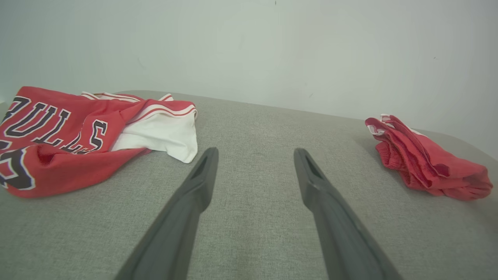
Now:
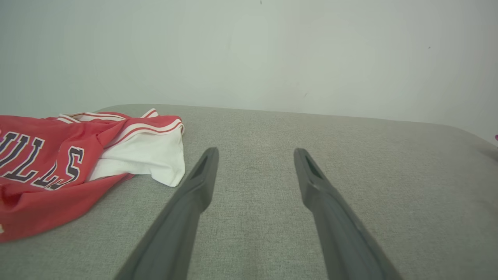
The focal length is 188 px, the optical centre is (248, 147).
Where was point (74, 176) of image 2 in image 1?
[97, 146]
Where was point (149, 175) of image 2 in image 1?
[165, 151]
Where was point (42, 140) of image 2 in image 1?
[68, 112]
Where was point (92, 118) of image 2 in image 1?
[111, 98]
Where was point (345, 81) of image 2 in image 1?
[350, 85]
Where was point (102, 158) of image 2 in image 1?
[124, 132]
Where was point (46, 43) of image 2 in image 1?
[66, 26]
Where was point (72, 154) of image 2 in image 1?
[96, 127]
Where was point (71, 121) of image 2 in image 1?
[94, 98]
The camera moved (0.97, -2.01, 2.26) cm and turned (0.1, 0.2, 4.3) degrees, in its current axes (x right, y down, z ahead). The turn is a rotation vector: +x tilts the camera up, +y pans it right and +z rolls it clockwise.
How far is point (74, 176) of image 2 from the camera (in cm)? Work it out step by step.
Same point in image 1: (97, 146)
Lens distortion: too large to triangulate
Depth by eye ≈ 20.7 cm
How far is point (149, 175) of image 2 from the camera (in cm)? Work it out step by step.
Same point in image 1: (165, 151)
Lens distortion: small
With the camera's turn undone = (165, 151) rotated by (-0.1, -0.2, -4.3) degrees = (165, 158)
Disparity in y = 158 - 175 = -17 px
Pixels from centre = 158 - 147 = 11 px
Depth = (focal length · move down - pixels from centre · move ahead) / disparity = (188 · (-2.01) - 11 · 2.26) / (-17) = (-377.88 - 24.86) / (-17) = -402.74 / (-17) = 23.7 cm
